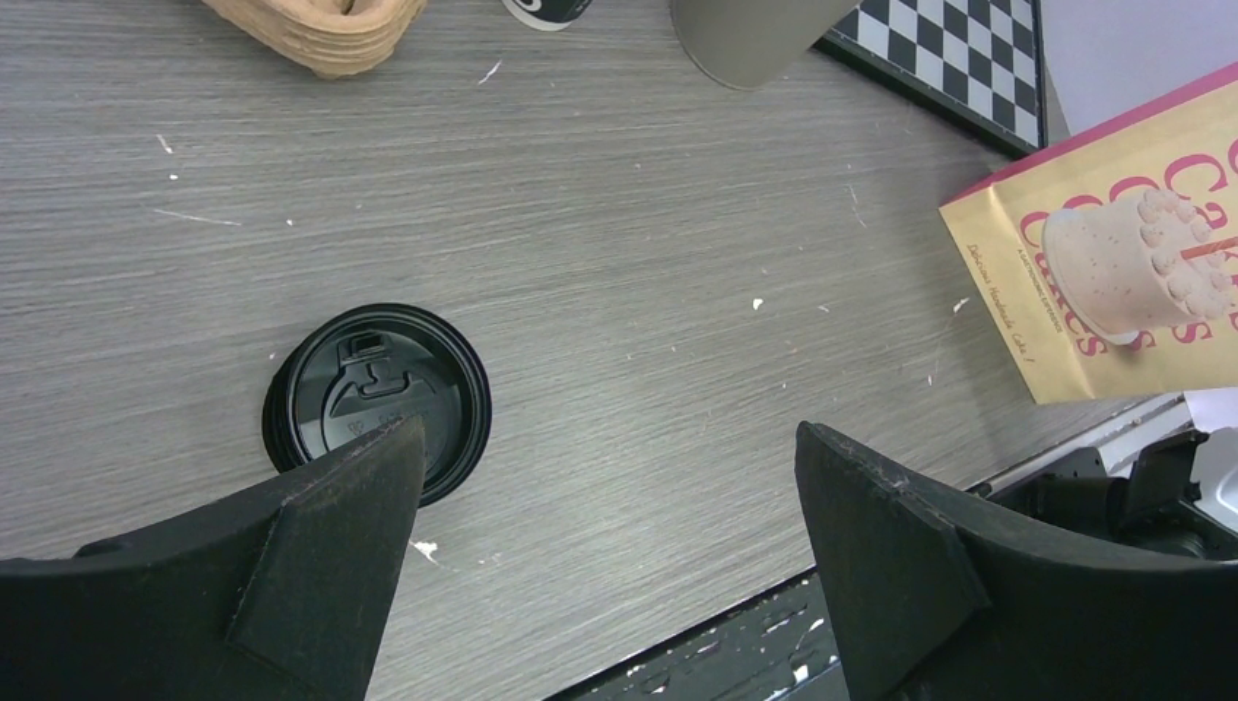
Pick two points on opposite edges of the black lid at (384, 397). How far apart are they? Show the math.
True span: about 9.5 cm
Edges: (278, 372), (489, 423)
Span in the image = sqrt((489 - 278)^2 + (423 - 372)^2) = 217 px
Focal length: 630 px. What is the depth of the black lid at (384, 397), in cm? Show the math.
Depth = focal length * true span / span in the image = 630 * 9.5 / 217 = 27.6 cm
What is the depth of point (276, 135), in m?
0.34
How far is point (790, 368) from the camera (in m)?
0.47
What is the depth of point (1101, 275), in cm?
49.7
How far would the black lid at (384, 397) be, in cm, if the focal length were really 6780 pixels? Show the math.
Depth = focal length * true span / span in the image = 6780 * 9.5 / 217 = 296.8 cm
